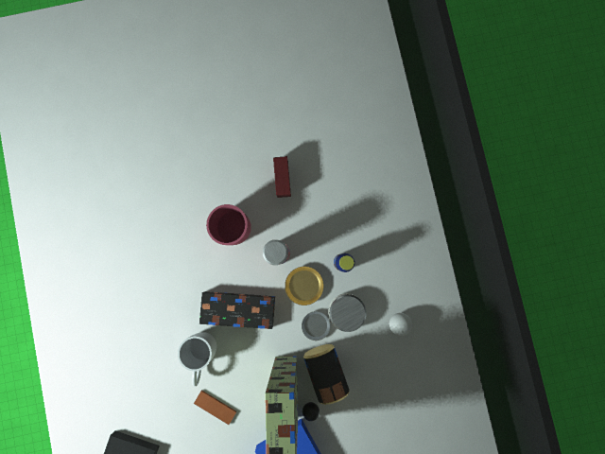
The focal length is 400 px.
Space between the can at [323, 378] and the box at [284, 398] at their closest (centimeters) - 1.7 centimeters
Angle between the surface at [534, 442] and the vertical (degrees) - 0°
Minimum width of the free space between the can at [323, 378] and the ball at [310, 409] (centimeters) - 1.5 centimeters
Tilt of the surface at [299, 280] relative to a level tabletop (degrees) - 0°
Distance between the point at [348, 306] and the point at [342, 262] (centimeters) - 12.2 centimeters
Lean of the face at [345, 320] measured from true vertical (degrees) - 90°
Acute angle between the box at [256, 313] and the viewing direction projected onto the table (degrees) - 85°
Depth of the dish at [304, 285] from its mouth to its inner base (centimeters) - 1.2 centimeters
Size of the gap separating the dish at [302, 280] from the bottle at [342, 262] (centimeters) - 3.9 centimeters
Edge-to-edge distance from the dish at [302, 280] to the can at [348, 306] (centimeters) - 2.9 centimeters
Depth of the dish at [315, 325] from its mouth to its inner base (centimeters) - 0.9 centimeters
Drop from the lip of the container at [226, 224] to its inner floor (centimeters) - 8.1 centimeters
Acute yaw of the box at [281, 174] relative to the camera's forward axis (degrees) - 4°
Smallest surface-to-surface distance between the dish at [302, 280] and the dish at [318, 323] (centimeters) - 1.8 centimeters
